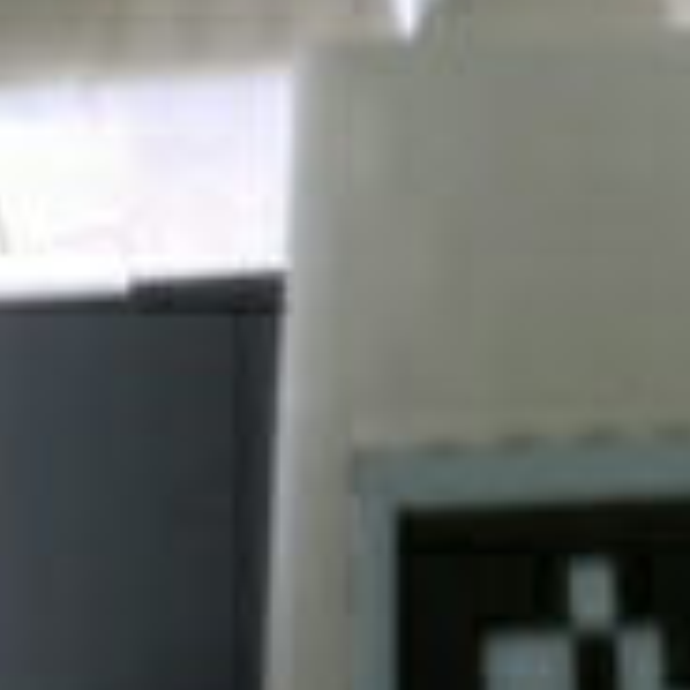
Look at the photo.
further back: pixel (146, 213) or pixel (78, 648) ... pixel (78, 648)
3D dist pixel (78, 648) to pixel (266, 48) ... 0.135 meters
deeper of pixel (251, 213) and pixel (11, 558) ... pixel (11, 558)
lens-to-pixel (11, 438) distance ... 0.231 meters
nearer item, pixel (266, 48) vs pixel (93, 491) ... pixel (266, 48)
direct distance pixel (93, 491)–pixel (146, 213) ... 0.086 meters
